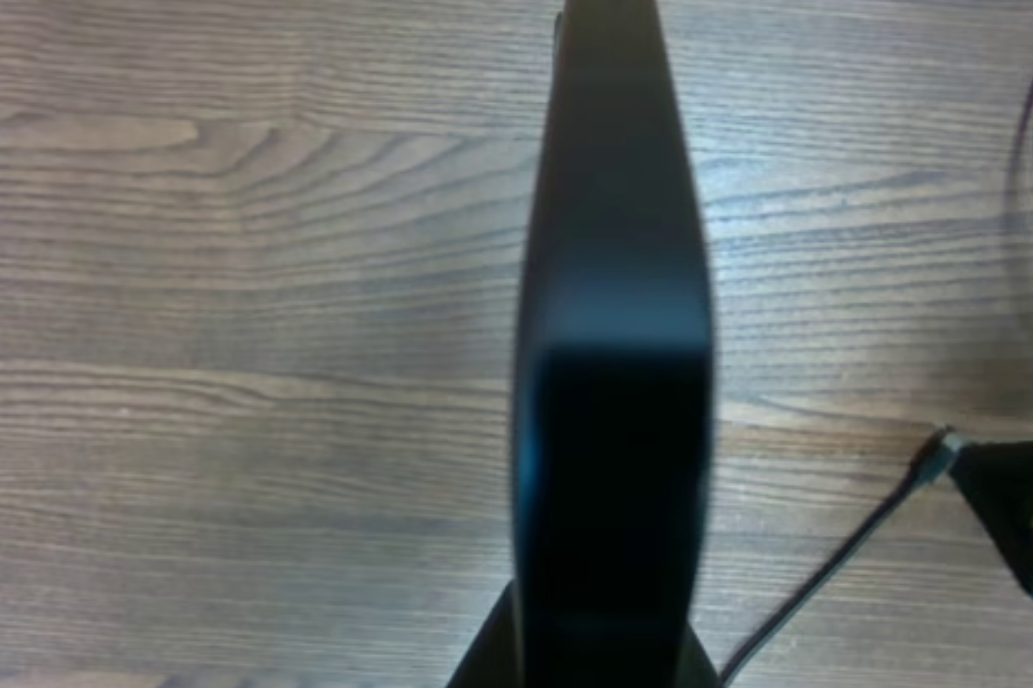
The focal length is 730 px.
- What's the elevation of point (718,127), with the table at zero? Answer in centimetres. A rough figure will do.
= 0
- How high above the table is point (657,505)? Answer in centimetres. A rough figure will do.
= 32
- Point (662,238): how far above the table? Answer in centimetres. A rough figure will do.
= 32
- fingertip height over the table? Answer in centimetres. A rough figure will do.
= 28
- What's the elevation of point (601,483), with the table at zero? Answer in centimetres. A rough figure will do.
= 32
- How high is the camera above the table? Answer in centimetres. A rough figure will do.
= 37
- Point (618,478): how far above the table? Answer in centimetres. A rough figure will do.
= 32
